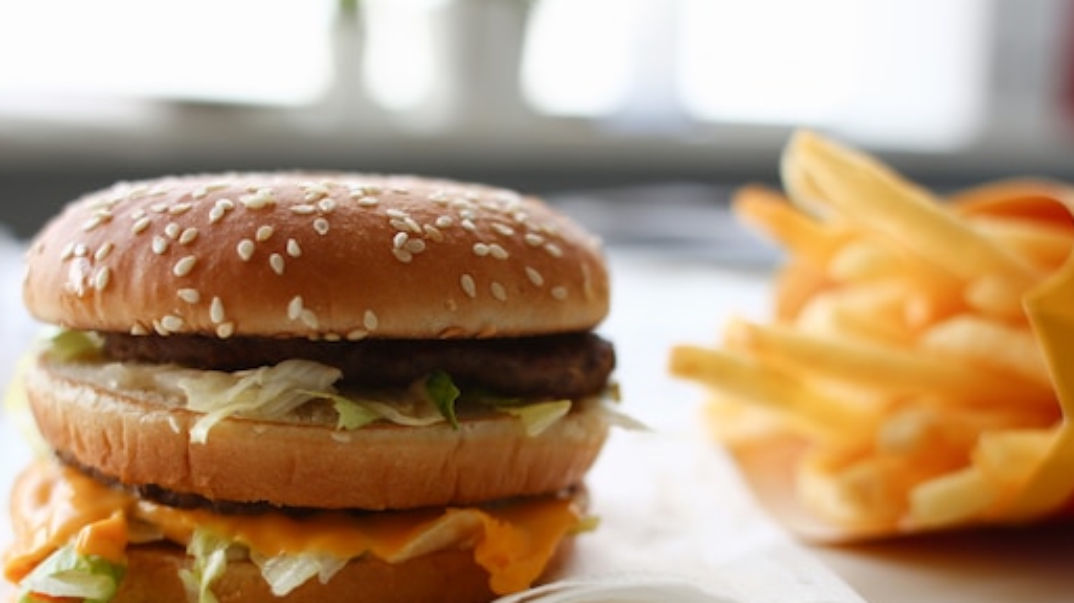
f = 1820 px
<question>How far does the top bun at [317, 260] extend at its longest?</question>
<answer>Around 97 millimetres</answer>
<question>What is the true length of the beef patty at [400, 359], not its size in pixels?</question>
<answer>Around 89 millimetres</answer>
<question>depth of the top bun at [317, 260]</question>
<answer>Around 298 millimetres</answer>
